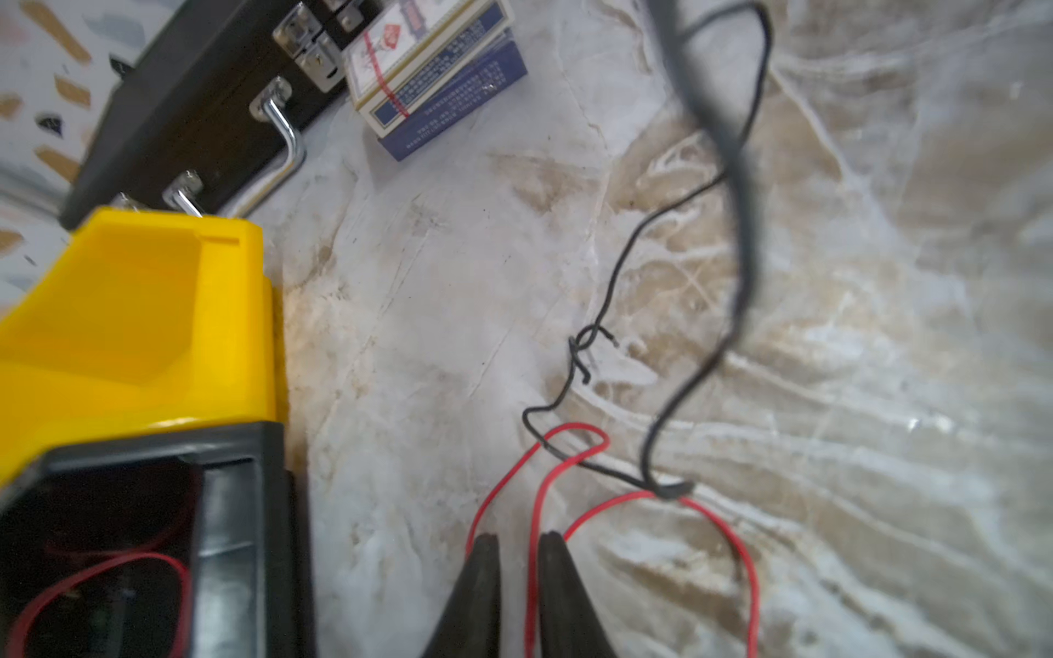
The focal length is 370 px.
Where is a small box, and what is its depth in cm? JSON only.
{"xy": [495, 69], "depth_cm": 19.3}
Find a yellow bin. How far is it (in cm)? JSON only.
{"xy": [137, 344], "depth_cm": 22.4}
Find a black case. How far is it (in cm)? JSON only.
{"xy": [177, 124], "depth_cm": 25.3}
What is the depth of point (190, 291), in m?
0.213
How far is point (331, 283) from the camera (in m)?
0.214
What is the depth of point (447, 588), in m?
0.129
